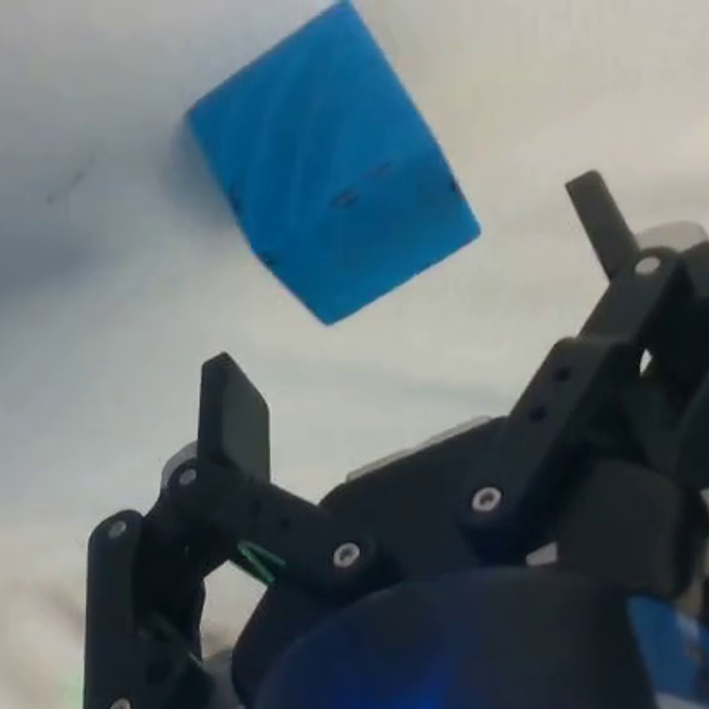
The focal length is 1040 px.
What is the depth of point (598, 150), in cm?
35.5
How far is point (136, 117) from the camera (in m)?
0.263
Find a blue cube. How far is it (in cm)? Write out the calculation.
Pixel: (329, 159)
Edge pixels: (258, 56), (399, 284)
Span in pixels = √((399 - 258)² + (284 - 56)²) = 268 px
Physical span ≈ 6.8 cm
Distance = focal length · physical span / span in pixels = 1040 · 6.8 / 268 = 26.4 cm
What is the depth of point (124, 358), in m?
0.353
